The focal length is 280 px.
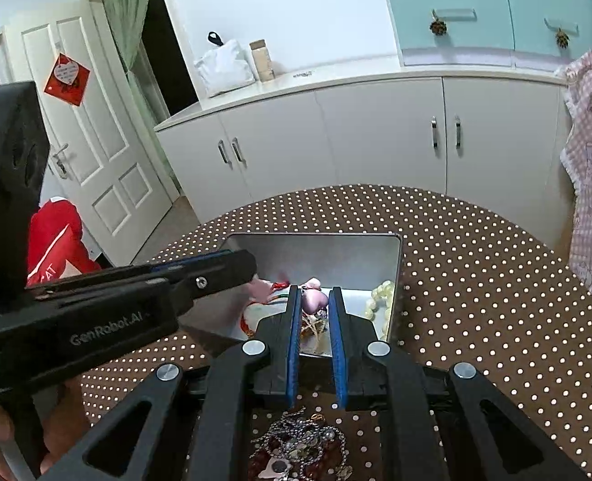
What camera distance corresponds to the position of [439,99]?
2.020ft

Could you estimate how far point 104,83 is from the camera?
4.753 feet

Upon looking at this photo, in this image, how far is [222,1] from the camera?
37.85 inches

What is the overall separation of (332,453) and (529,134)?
86.8 cm

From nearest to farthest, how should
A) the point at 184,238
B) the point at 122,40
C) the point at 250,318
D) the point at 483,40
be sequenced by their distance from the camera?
1. the point at 250,318
2. the point at 184,238
3. the point at 483,40
4. the point at 122,40

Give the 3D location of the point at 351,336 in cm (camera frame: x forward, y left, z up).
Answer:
(8.6, -1.8, -3.1)

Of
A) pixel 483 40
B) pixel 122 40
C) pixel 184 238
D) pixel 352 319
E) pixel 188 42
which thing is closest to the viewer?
pixel 352 319

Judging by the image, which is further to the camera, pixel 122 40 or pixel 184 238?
pixel 122 40

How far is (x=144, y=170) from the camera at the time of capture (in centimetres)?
192.4

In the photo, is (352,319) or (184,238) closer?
(352,319)

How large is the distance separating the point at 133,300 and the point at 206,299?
0.477ft

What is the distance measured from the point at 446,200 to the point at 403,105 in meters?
0.52

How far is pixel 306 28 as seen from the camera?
963 mm

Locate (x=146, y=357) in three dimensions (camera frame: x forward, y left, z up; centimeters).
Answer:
(23.7, 15.1, -11.9)

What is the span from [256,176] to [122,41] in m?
1.75

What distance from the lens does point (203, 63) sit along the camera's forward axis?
1106 mm

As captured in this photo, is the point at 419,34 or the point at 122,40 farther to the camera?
the point at 122,40

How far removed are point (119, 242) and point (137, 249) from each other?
0.18 m

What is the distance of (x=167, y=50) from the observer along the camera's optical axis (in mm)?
1545

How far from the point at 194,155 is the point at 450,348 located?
1142 mm

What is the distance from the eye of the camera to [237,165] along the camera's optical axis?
1.04 metres

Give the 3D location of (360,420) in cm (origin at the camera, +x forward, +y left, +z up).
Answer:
(15.3, -4.0, -11.7)

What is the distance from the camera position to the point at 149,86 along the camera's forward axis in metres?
1.86
